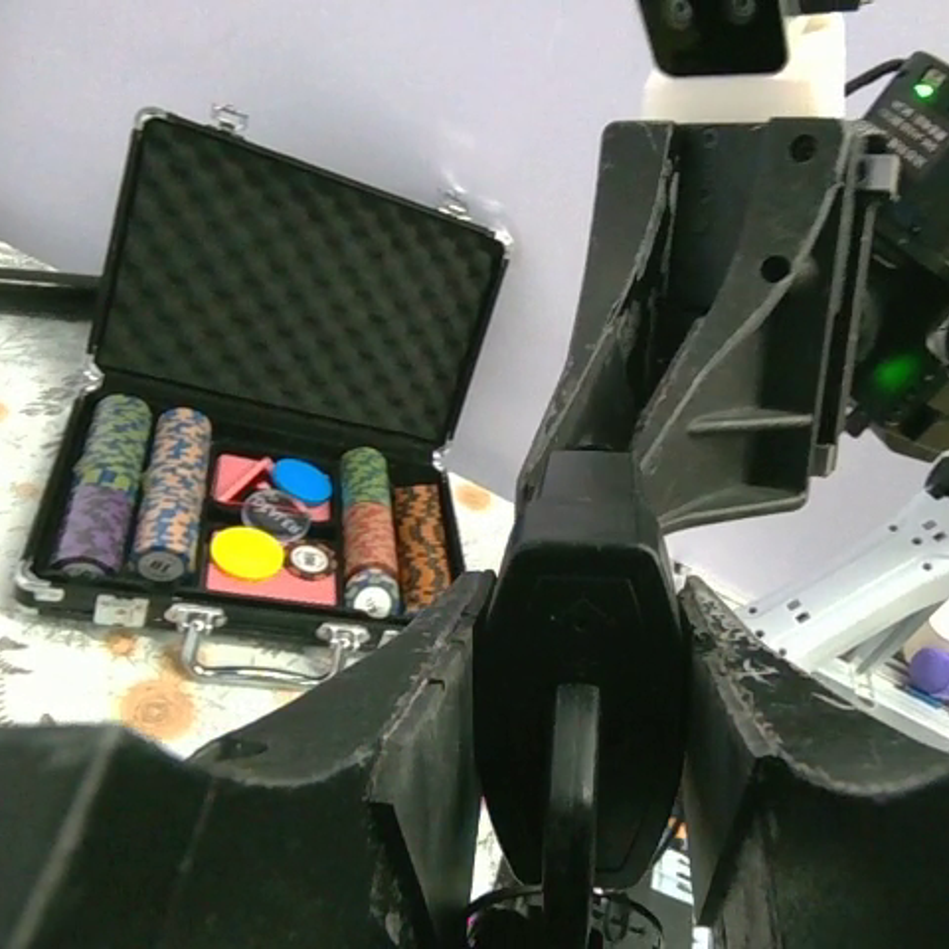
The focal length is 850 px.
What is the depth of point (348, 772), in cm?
6.2
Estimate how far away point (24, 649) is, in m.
0.507
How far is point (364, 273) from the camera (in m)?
0.710
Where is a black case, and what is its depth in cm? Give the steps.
Pixel: (301, 287)
Edge pixels: (91, 362), (441, 455)
Apparent size = sqrt((441 - 91)^2 + (455 - 362)^2) = 362 px
Real size: about 28.9 cm
Distance = focal length * real size / apparent size = 850 * 28.9 / 362 = 67.9 cm
